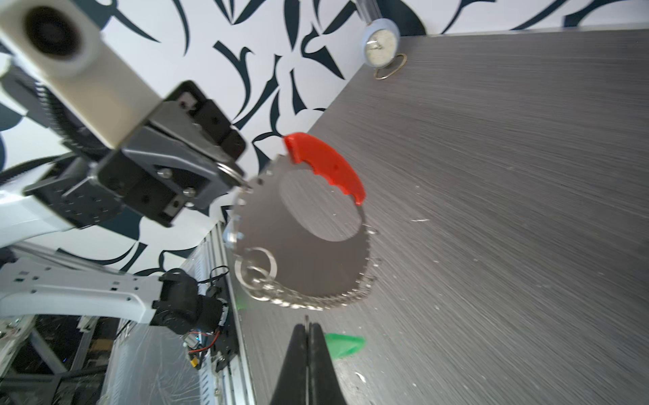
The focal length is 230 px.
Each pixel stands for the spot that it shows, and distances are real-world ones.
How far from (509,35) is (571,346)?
44.4 centimetres

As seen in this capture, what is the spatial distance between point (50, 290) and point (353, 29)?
0.841 meters

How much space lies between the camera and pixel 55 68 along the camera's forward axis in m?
0.117

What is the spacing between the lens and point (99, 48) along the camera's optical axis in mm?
129

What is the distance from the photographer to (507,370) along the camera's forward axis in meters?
0.216

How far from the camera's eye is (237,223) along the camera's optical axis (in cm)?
13.6

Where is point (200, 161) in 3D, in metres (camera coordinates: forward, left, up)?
(0.132, 0.064, 0.024)

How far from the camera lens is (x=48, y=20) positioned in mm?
110

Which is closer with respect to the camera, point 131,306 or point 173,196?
point 173,196

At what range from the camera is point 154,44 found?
491 mm

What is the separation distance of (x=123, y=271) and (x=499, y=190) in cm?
93.5

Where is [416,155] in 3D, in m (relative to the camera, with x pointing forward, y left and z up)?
(0.391, -0.184, 0.081)

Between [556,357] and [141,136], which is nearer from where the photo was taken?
[141,136]

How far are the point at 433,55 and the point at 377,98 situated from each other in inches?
5.15

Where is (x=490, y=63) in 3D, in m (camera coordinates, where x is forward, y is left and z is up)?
(0.385, -0.307, 0.225)

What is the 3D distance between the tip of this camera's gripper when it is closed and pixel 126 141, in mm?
162

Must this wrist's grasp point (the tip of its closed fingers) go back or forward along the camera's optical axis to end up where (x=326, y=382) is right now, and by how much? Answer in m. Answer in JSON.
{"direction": "back", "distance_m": 0.031}

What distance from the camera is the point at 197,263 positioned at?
0.698m

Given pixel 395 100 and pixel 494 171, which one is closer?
pixel 494 171

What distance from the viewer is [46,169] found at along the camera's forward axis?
24.2cm

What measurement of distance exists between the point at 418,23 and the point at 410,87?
8.28 inches

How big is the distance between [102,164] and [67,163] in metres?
0.165

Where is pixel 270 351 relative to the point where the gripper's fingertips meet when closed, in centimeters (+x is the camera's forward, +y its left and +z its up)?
(29.5, 6.6, -18.5)

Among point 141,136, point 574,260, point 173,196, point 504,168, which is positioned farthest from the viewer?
point 504,168

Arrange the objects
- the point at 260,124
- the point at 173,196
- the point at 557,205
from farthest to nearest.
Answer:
the point at 260,124 > the point at 557,205 > the point at 173,196

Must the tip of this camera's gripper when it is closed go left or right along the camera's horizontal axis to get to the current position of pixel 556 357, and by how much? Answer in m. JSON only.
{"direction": "right", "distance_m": 0.220}

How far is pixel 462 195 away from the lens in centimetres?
31.4
